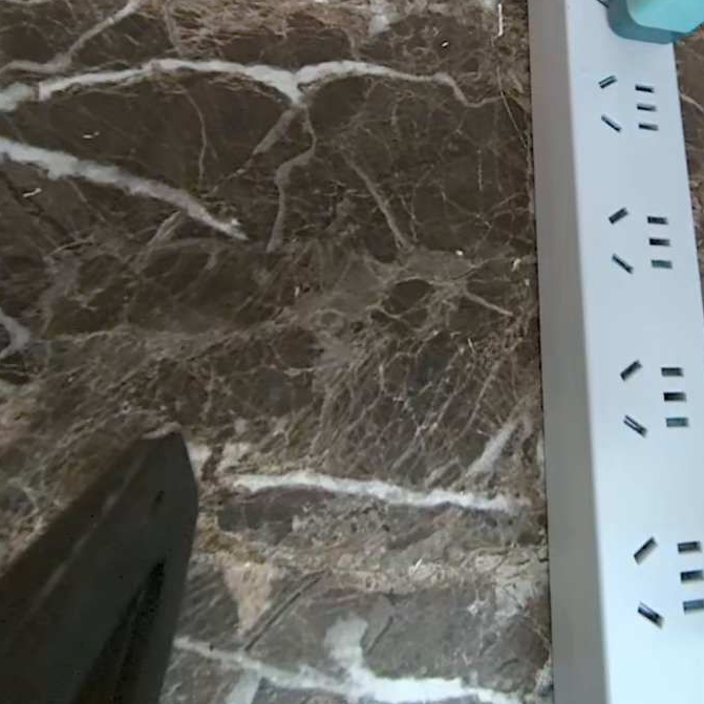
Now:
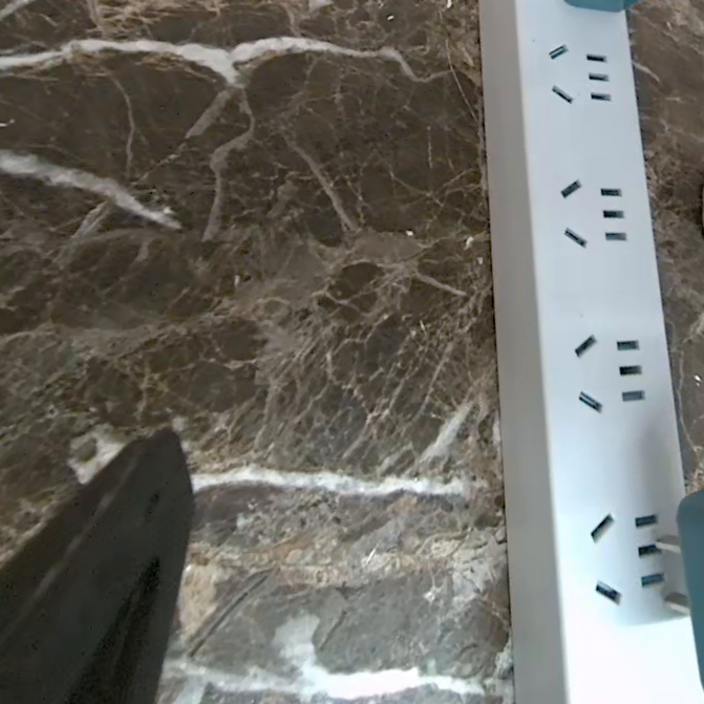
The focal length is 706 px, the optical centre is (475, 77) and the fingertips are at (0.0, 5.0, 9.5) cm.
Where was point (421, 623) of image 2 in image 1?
[464, 634]
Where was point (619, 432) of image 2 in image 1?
[663, 458]
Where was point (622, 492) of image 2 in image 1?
[665, 517]
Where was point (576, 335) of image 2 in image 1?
[622, 359]
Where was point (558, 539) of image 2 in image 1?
[601, 559]
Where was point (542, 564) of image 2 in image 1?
[585, 583]
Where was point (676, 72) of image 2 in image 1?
out of view
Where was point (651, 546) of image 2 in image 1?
[693, 572]
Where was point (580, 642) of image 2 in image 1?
[621, 661]
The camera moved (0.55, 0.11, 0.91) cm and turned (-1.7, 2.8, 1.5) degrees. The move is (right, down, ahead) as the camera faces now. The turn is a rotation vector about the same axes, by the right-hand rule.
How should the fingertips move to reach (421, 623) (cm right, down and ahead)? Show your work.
Same point in image 1: (464, 634)
Lens distortion: small
With the camera's turn undone = (464, 634) rotated by (1.7, -2.8, -1.5) degrees = (444, 602)
Disparity in x = 444 - 421 = 23 px
Pixels from centre = 444 - 475 = -31 px
Depth = (focal length * move right - pixels from centre * move ahead) / disparity = (706 * 0.55 - (-31) * 0.91) / 23 = (388.3 - (-28.21)) / 23 = 416.51 / 23 = 18.1 cm
Right of the camera: about -1.4 cm
Down from the camera: about 13.1 cm
Offset = (right, down, depth) - fingertips = (-1.4, 13.1, 18.1) - (0.0, 5.0, 9.5) = (-1.4, 8.1, 8.6) cm
Between the fingers? no
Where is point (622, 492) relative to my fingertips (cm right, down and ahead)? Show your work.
Same point in image 1: (665, 517)
Lens distortion: small, but non-square pixels can throw off triangulation
Depth by eye: about 19.0 cm
Right of the camera: about 4.0 cm
Down from the camera: about 10.5 cm
Offset = (right, down, depth) - fingertips = (4.0, 10.5, 19.0) - (0.0, 5.0, 9.5) = (4.0, 5.5, 9.5) cm
Between the fingers? no
